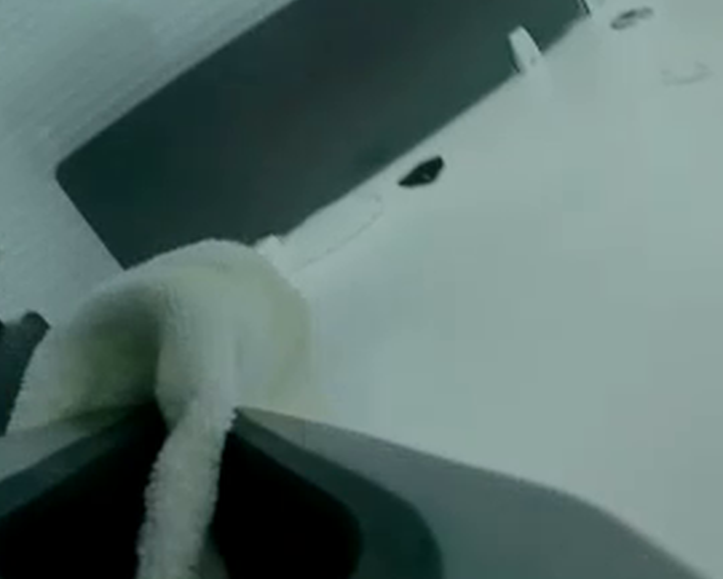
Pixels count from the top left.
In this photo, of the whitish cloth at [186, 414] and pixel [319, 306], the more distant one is pixel [319, 306].
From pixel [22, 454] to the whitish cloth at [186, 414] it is 3.8 cm.
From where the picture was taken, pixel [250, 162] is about 47.2 cm away.
